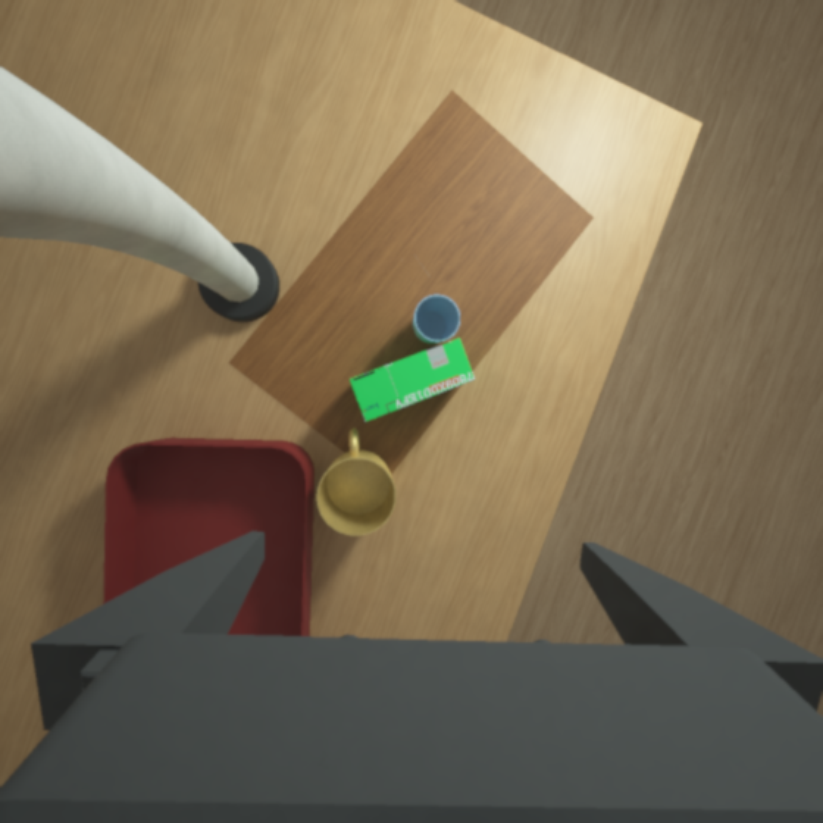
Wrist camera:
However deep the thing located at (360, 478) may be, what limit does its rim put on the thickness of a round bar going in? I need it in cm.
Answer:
Approx. 8.1 cm.
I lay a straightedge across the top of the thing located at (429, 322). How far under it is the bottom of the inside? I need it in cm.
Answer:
Approx. 5.4 cm.
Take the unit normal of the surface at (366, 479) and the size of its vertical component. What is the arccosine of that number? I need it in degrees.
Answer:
Approx. 0°.
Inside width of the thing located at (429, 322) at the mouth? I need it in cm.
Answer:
Approx. 5.0 cm.
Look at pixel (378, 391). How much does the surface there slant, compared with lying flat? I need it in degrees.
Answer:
Approx. 0°.
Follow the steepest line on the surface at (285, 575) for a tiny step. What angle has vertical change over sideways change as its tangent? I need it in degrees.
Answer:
Approx. 0°.
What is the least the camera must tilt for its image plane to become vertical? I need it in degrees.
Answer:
Approx. 84°.
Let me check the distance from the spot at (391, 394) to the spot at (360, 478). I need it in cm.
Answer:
Approx. 13.0 cm.
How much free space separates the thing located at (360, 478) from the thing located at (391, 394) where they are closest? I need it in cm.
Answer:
Approx. 1.5 cm.
